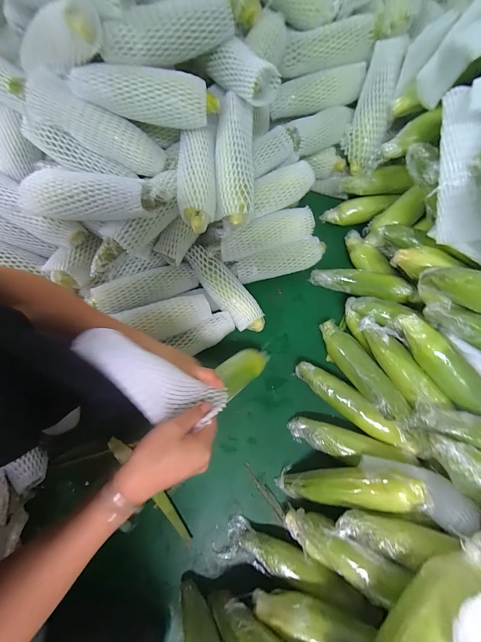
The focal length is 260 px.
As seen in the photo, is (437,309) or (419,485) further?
(437,309)

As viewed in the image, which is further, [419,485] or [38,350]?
[38,350]

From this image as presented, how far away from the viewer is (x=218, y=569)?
434 millimetres

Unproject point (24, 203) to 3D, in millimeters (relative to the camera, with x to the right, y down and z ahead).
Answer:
(-353, -192, 425)

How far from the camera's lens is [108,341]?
0.254 meters

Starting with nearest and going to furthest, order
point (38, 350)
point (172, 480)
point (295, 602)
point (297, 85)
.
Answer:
point (172, 480), point (295, 602), point (38, 350), point (297, 85)

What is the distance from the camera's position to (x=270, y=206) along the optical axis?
52.4 centimetres

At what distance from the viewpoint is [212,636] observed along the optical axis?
36.1cm

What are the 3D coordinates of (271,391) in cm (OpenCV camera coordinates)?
(6.5, 14.5, 53.7)

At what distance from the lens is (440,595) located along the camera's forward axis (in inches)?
11.56

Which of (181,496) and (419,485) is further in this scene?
(181,496)

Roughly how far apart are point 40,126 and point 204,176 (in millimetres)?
290

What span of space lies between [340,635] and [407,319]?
0.451 metres

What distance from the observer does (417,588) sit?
30.9 cm

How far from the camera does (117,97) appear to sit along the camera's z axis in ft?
1.325

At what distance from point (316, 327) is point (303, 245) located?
0.601 feet

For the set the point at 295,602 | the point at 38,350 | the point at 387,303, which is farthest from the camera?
the point at 387,303

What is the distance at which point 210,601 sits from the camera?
1.327 feet

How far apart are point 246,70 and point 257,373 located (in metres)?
0.474

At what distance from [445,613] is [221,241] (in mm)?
590

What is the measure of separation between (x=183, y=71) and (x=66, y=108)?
19.4cm

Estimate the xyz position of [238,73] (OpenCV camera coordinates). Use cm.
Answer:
(-0.3, -38.7, 40.8)

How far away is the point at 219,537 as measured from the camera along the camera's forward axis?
45.2 centimetres
